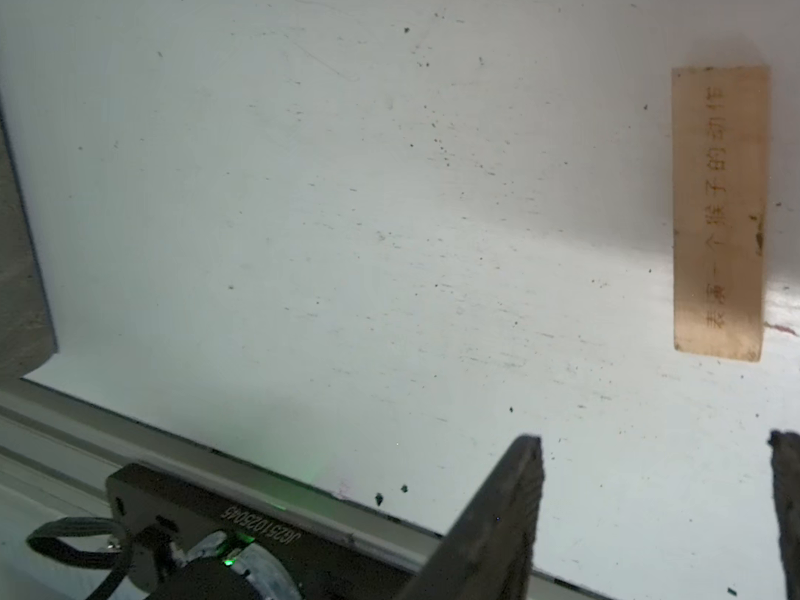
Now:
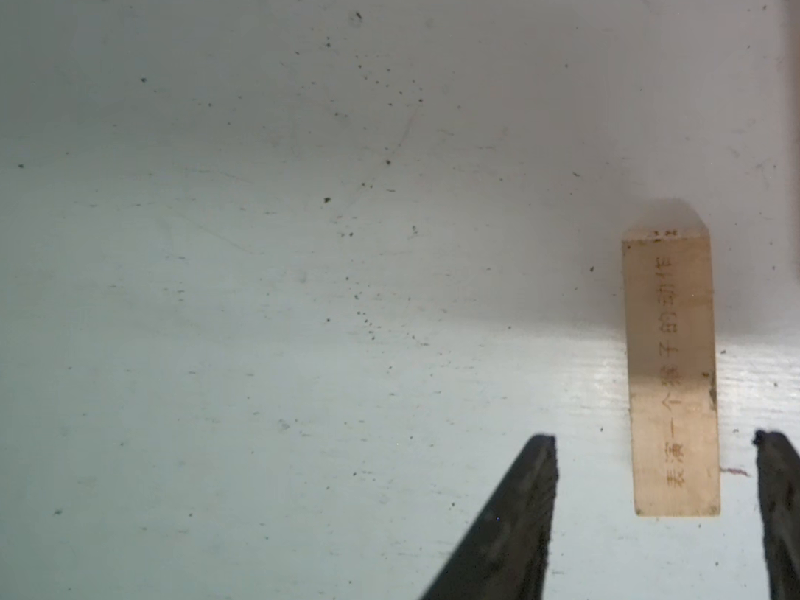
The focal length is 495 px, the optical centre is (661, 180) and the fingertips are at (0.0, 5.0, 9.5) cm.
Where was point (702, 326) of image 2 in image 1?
[753, 165]
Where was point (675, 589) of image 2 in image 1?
[715, 431]
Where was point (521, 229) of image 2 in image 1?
[577, 63]
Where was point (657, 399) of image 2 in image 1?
[701, 239]
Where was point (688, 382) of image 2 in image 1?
[734, 224]
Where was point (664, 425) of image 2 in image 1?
[706, 266]
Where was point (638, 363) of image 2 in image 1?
[682, 199]
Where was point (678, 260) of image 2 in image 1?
[731, 91]
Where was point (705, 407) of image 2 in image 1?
[750, 251]
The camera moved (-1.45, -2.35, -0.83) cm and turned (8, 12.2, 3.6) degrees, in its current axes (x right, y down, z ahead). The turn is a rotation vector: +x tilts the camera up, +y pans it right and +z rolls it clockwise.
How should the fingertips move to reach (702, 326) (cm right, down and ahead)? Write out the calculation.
Match in image 1: (753, 165)
Lens distortion: small, but non-square pixels can throw off triangulation
Depth ≈ 13.4 cm
Right of the camera ≈ 1.1 cm
Down from the camera ≈ 3.7 cm
Offset = (right, down, depth) − fingertips = (1.1, 3.7, 13.4) − (0.0, 5.0, 9.5) = (1.1, -1.3, 3.9) cm
Is that point where the fingertips would close? no
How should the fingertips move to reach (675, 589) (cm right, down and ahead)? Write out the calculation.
Match in image 1: (715, 431)
Lens distortion: small, but non-square pixels can throw off triangulation
Depth ≈ 15.5 cm
Right of the camera ≈ 0.4 cm
Down from the camera ≈ 12.0 cm
Offset = (right, down, depth) − fingertips = (0.4, 12.0, 15.5) − (0.0, 5.0, 9.5) = (0.4, 7.0, 6.0) cm
Is that point where the fingertips would close? no
